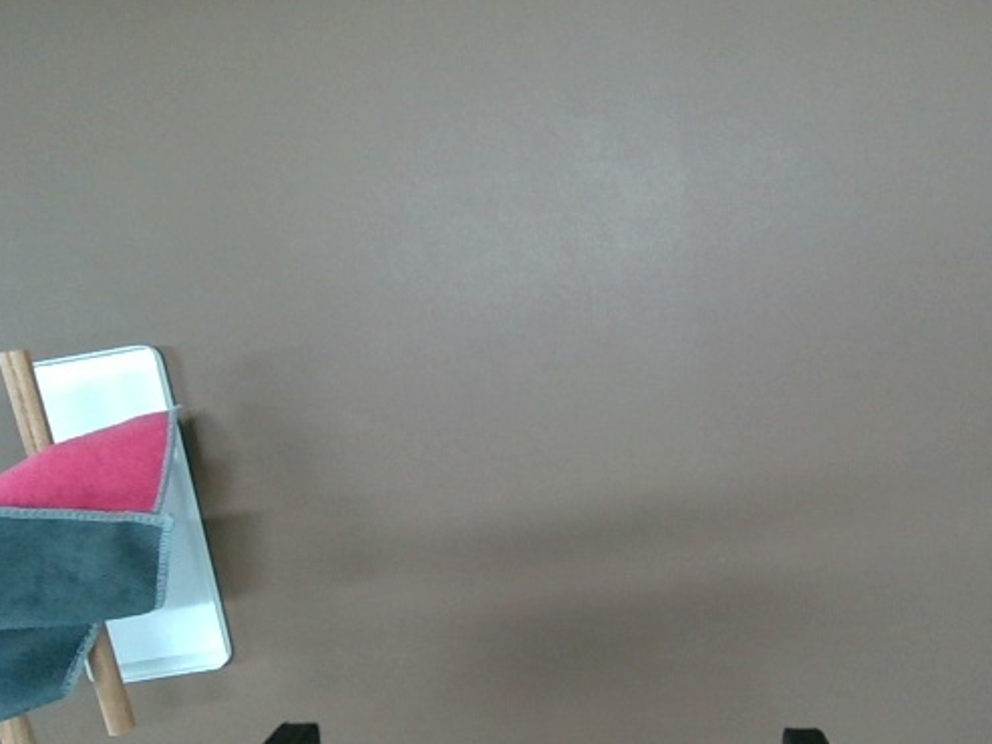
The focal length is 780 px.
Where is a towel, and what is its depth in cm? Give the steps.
Position in the image: (61, 533)
Opposite edges: (65, 443), (65, 696)
Size in pixels = 696 - 443 = 253 px
Actual size: about 14.8 cm
Distance from the camera = focal length * actual size / size in pixels = 780 * 14.8 / 253 = 45.6 cm
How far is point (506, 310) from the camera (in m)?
0.53
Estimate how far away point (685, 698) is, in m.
0.58
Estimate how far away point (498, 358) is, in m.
0.54
